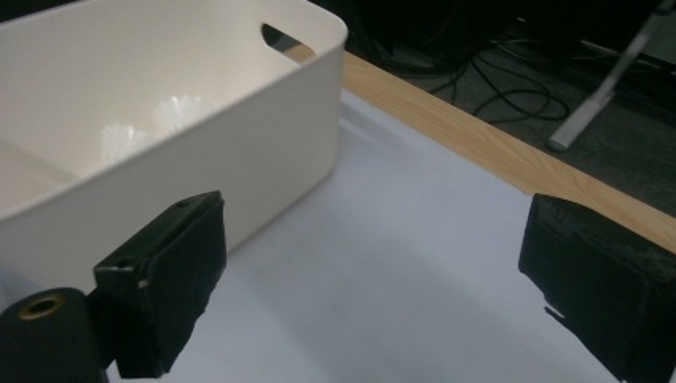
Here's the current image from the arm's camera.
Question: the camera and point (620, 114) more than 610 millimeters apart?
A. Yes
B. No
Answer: A.

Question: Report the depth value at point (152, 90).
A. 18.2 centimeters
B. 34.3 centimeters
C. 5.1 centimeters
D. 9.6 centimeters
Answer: B.

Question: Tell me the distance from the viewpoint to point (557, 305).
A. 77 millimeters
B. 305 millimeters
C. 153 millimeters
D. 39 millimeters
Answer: A.

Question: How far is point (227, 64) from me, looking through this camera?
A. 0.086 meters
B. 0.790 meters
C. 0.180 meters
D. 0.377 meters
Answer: D.

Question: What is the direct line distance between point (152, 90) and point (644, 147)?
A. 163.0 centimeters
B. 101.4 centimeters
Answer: A.

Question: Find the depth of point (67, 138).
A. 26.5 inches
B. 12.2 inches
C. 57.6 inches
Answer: B.

